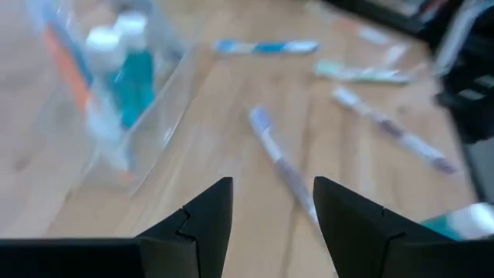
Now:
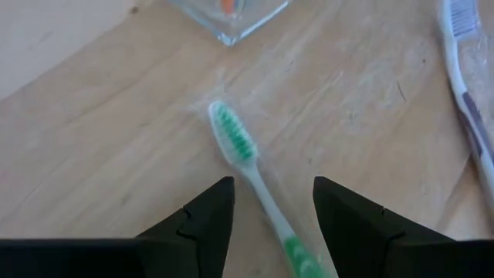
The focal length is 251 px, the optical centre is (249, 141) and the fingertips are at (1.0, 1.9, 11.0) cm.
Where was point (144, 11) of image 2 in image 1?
[76, 195]
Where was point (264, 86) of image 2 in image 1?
[160, 211]
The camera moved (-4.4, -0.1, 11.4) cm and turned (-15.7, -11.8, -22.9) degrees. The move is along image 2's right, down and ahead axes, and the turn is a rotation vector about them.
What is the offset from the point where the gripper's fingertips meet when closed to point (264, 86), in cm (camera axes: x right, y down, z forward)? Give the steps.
Match in image 1: (160, 211)
Lens distortion: small
Corrected for the turn = (160, 211) rotated by (15.7, 11.8, 22.9) degrees = (210, 113)
Shift in x = 210 − 264 = -54 px
Pixels from centre = 210 − 249 = -39 px
Depth = (focal length × move right − pixels from centre × move ahead) / shift = (251 × (-4.4) − (-39) × 11.4) / (-54) = (-1104.4 − (-444.6)) / (-54) = -659.8 / (-54) = 12.2 cm
Right of the camera = (x − centre x) × depth / focal length = (264 − 249) × 12.2 / 251 = 0.7 cm
Down from the camera = (y − centre y) × depth / focal length = (86 − 141) × 12.2 / 251 = -2.7 cm
From the fingertips = (right, down, depth) − fingertips = (0.7, -2.7, 12.2) − (1.0, 1.9, 11.0) = (-0.3, -4.6, 1.2) cm
Would the fingertips close on that exact spot? no
